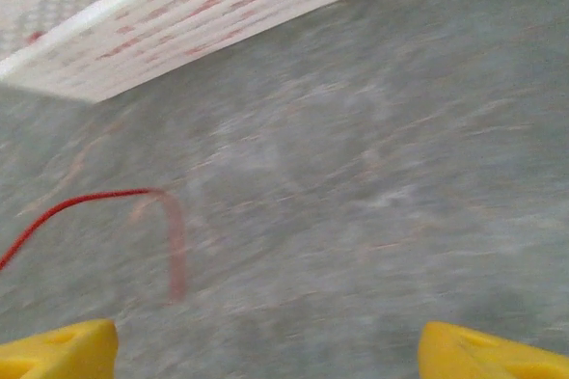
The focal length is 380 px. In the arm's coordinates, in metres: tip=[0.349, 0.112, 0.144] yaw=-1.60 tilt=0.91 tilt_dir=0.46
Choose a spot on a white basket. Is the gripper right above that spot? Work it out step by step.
White basket: at (57, 32)
Spot straight below the gripper: (392, 329)
Error right in the image ~ -0.159 m
Error up in the image ~ 0.175 m
Image right, in the arm's axes = (cos(yaw), sin(yaw)) = (cos(-1.60), sin(-1.60)) = (-0.029, -1.000)
Image up, in the arm's axes = (-sin(yaw), cos(yaw)) = (1.000, -0.029)
Move = error right * image right + error up * image up = -0.159 * (-0.029, -1.000) + 0.175 * (1.000, -0.029) = (0.180, 0.154) m
Target = tip + move = (0.349, 0.112) + (0.180, 0.154) = (0.529, 0.266) m
Length of the move = sqrt(0.180**2 + 0.154**2) = 0.237 m
Lined up (within 0.02 m)? 0.237 >= 0.02, so no
